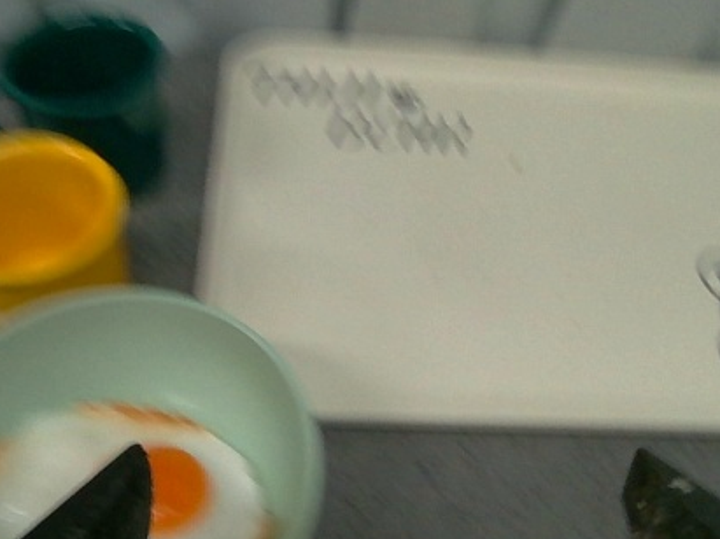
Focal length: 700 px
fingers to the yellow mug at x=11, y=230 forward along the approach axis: 0.20 meters
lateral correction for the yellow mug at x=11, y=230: left
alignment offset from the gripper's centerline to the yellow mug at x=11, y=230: left by 0.14 meters and down by 0.04 meters
